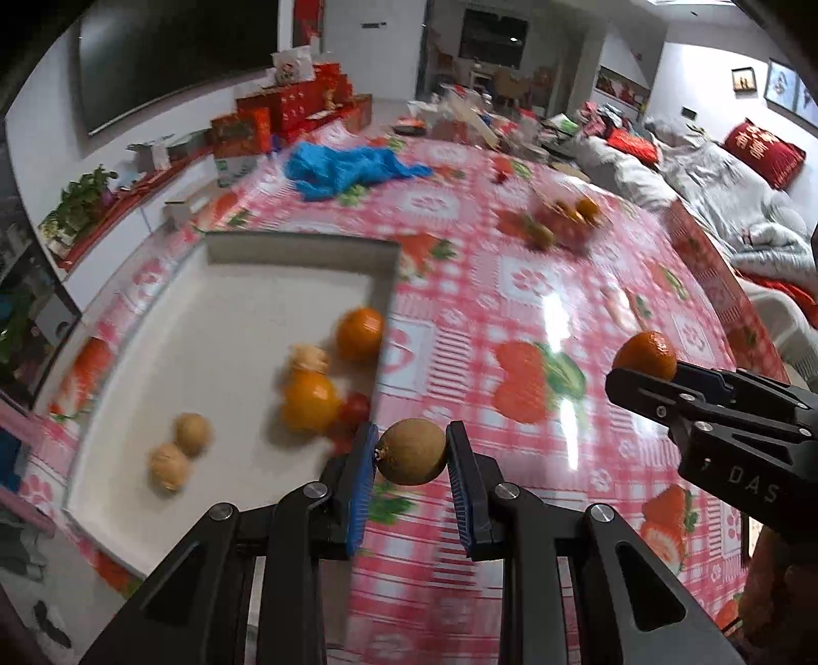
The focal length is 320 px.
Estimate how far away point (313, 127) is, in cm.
171.3
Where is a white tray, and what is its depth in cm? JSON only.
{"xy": [208, 349], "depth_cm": 21.4}
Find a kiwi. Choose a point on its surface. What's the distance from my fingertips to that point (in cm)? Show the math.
Where the fingertips would meet: pixel (411, 432), depth ≈ 13.1 cm
Kiwi: pixel (410, 453), depth ≈ 10.5 cm
Forward = object depth - fingertip depth = 10.5 - 13.1 = -2.6 cm
Right of the fingertips ≈ 0.0 cm
Down from the fingertips ≈ 0.1 cm
Straight-line distance = √(forward² + right² + down²) = √((-2.6)² + 0.0² + 0.1²) = 2.6 cm
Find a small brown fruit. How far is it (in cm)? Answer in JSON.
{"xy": [168, 465], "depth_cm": 13.5}
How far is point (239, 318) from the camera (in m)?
0.235
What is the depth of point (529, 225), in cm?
38.1
